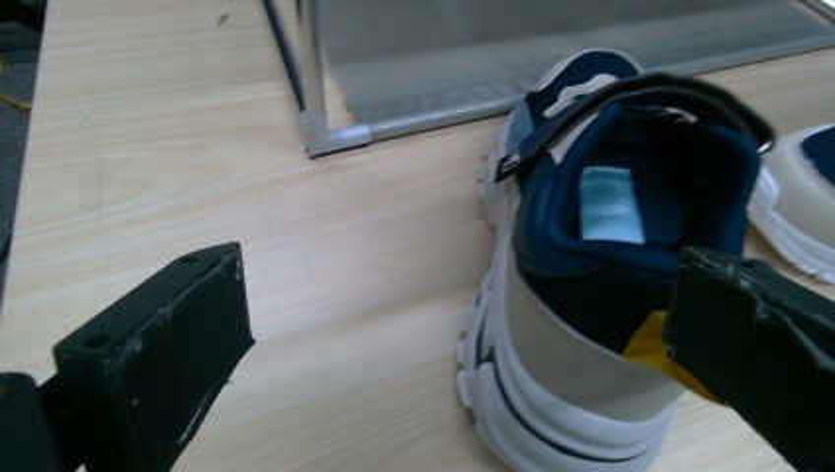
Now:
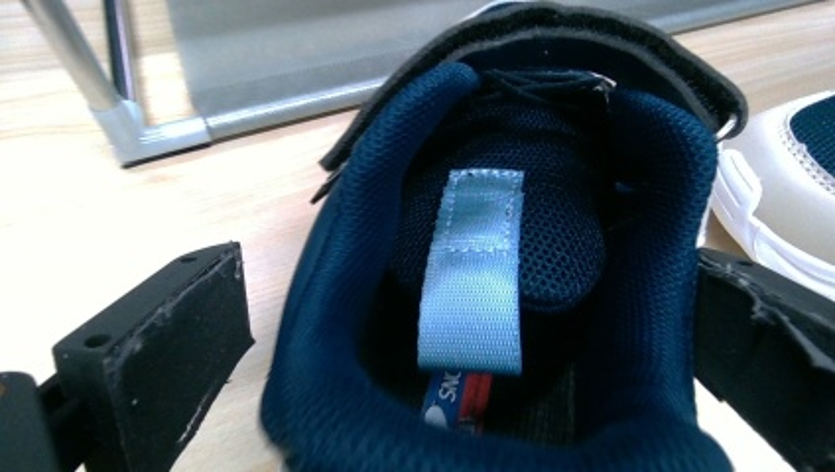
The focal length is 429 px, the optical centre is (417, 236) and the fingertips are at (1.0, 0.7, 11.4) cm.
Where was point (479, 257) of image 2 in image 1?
[613, 217]
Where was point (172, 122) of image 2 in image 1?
[348, 126]
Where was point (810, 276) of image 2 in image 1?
[815, 256]
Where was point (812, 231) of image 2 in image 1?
[814, 220]
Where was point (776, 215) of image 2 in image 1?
[789, 209]
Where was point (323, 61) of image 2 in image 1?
[444, 86]
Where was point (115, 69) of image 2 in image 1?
[294, 85]
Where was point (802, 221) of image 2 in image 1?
[807, 213]
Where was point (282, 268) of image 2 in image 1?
[434, 234]
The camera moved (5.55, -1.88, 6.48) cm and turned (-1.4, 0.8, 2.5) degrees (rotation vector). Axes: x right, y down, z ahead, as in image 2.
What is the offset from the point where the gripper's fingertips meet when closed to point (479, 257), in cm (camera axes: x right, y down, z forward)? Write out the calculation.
In image 1: (613, 217)
Lens distortion: small
With the camera's turn undone = (613, 217) rotated by (1.4, -0.8, -2.5) degrees = (605, 198)
Disparity in x = 605 - 479 = 126 px
Pixels from centre = 605 - 417 = 188 px
Depth = (focal length * move right - pixels from centre * move ahead) / disparity = (429 * 5.55 - 188 * 6.48) / 126 = (2380.95 - 1218.24) / 126 = 1162.71 / 126 = 9.2 cm
Right of the camera = (x - centre x) * depth / focal length = (479 - 417) * 9.2 / 429 = 1.3 cm
Down from the camera = (y - centre y) * depth / focal length = (257 - 236) * 9.2 / 429 = 0.5 cm
From the fingertips = (right, down, depth) - fingertips = (1.3, 0.5, 9.2) - (1.0, 0.7, 11.4) = (0.3, -0.2, -2.2) cm
Between the fingers? yes
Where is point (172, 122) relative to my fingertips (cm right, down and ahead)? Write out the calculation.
In image 1: (348, 126)
Lens distortion: small
With the camera's turn undone = (348, 126) rotated by (1.4, -0.8, -2.5) degrees = (336, 118)
Disparity in x = 336 - 172 = 164 px
Pixels from centre = 336 - 417 = -81 px
Depth = (focal length * move right - pixels from centre * move ahead) / disparity = (429 * 5.55 - (-81) * 6.48) / 164 = (2380.95 - (-524.88)) / 164 = 2905.83 / 164 = 17.7 cm
Right of the camera = (x - centre x) * depth / focal length = (172 - 417) * 17.7 / 429 = -10.1 cm
Down from the camera = (y - centre y) * depth / focal length = (122 - 236) * 17.7 / 429 = -4.7 cm
From the fingertips = (right, down, depth) - fingertips = (-10.1, -4.7, 17.7) - (1.0, 0.7, 11.4) = (-11.1, -5.4, 6.3) cm
Between the fingers? no
